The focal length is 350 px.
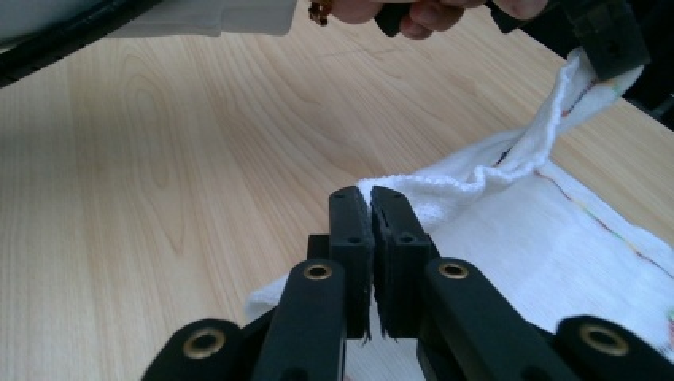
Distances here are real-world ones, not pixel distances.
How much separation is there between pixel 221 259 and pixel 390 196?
0.410ft

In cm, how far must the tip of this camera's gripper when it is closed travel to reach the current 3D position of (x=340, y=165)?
14.0

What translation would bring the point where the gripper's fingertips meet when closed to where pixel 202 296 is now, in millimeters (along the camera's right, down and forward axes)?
(-77, 48, 64)

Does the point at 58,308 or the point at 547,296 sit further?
the point at 547,296

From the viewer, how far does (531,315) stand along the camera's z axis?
19.9cm

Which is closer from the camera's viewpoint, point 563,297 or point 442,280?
point 442,280

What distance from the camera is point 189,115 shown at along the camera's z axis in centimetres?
25.9

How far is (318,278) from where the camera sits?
67 mm

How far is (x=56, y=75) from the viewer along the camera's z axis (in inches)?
10.39

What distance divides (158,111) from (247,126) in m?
0.066

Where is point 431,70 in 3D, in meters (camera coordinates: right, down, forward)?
(0.099, -0.124, 0.357)

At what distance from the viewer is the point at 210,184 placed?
8.72 inches

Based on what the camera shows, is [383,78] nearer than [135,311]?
No

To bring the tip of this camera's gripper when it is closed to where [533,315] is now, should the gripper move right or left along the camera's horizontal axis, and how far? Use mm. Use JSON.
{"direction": "right", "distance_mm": 105}

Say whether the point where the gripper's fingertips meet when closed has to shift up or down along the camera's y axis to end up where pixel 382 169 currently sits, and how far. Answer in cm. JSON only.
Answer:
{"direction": "up", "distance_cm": 2.2}

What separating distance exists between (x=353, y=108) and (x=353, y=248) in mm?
236

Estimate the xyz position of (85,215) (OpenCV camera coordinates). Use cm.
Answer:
(-14.3, 1.4, 19.4)

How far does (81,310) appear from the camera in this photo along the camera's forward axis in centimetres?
16.3

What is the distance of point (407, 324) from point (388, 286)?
0.010m

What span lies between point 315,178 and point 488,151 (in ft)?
0.455

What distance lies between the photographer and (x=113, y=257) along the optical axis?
18.1cm

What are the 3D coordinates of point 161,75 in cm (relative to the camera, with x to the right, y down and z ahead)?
(-14.5, -9.5, 28.4)

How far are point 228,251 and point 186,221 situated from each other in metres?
0.032

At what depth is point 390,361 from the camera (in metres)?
0.170

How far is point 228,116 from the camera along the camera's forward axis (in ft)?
0.868

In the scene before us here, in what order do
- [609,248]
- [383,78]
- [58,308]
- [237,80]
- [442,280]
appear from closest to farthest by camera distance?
[442,280] → [58,308] → [609,248] → [237,80] → [383,78]

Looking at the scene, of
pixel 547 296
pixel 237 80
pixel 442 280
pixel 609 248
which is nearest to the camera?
pixel 442 280
